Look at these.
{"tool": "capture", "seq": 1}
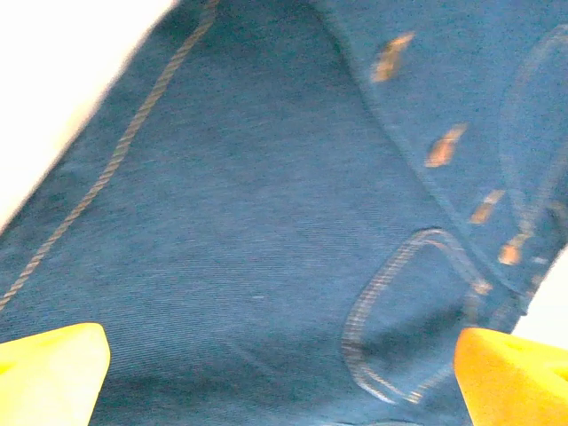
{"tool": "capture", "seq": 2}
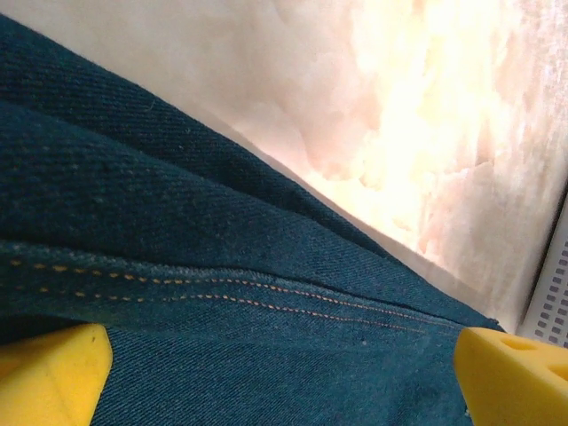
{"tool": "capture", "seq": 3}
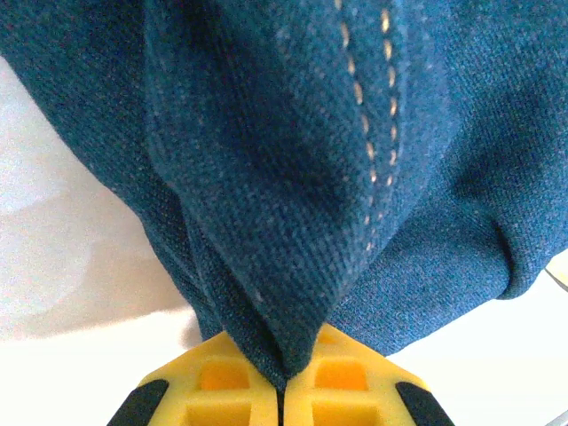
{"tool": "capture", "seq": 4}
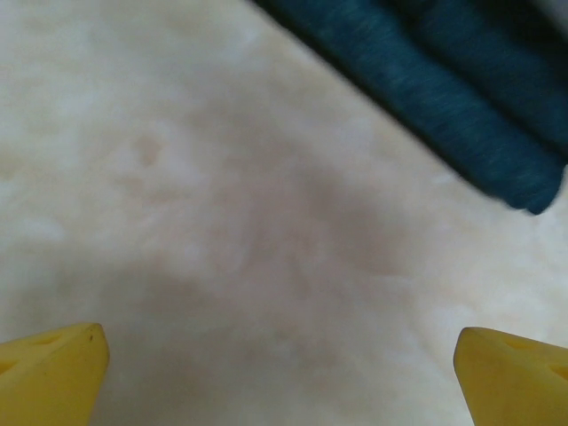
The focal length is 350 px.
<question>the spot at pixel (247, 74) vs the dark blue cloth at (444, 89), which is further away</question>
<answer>the spot at pixel (247, 74)</answer>
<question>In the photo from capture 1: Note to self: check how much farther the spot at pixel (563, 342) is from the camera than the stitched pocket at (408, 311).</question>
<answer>~0.188 m</answer>
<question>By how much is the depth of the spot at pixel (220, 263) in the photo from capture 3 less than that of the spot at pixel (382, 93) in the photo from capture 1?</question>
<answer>0.129 m</answer>
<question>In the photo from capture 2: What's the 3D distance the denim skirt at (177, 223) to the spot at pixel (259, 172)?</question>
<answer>~0.039 m</answer>
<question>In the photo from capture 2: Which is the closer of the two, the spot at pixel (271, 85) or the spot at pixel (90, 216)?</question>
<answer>the spot at pixel (90, 216)</answer>
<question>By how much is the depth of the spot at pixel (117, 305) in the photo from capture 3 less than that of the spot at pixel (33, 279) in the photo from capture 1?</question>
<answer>0.035 m</answer>
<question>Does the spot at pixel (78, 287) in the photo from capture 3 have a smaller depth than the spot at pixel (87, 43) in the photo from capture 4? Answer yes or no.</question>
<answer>yes</answer>
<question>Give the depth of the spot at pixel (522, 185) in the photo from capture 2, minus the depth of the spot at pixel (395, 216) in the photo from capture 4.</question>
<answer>0.151 m</answer>
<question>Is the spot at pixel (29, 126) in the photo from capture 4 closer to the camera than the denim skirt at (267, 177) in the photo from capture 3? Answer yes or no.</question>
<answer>no</answer>
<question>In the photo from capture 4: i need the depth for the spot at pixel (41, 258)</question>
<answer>~0.110 m</answer>
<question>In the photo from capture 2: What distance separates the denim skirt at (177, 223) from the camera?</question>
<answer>~0.079 m</answer>
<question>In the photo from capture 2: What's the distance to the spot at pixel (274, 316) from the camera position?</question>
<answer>~0.105 m</answer>
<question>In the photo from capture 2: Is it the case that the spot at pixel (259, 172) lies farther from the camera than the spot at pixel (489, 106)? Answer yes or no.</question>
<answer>no</answer>
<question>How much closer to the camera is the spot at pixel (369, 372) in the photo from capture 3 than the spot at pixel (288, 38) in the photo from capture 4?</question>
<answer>0.107 m</answer>
